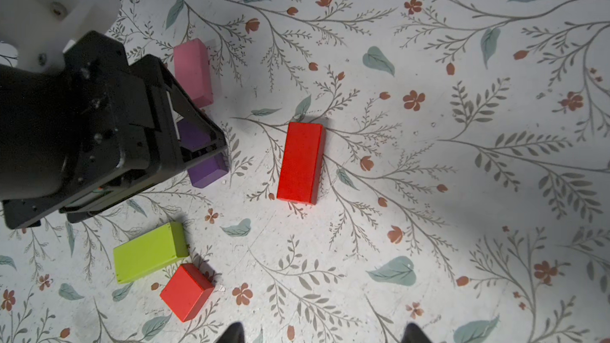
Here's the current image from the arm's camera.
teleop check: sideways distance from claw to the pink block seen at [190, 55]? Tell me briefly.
Estimate: 13.0 cm to the left.
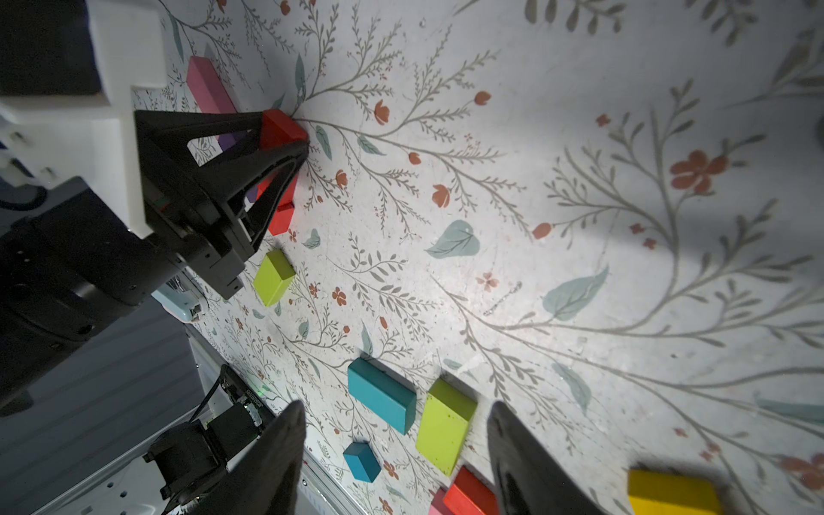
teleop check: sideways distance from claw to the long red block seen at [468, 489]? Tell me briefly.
Estimate: 4.7 cm to the right.
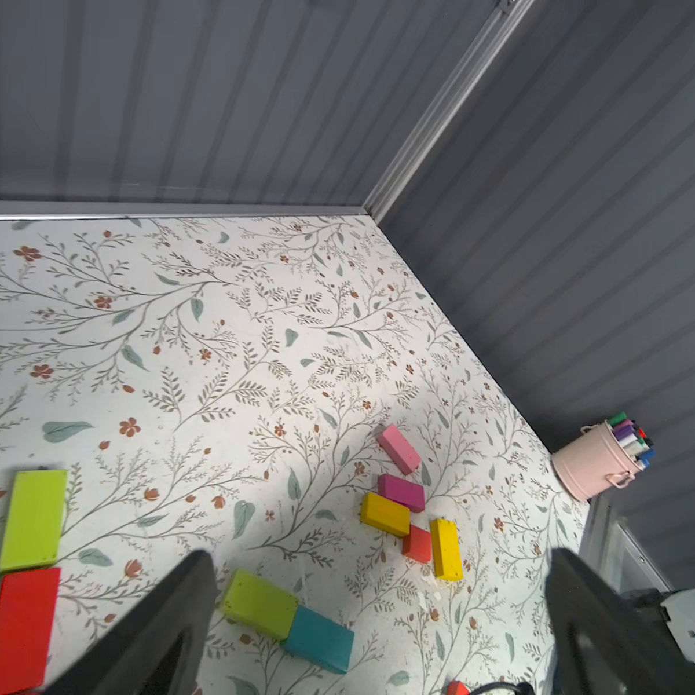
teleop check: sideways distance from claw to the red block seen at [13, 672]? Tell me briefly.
Estimate: 21.1 cm to the left.
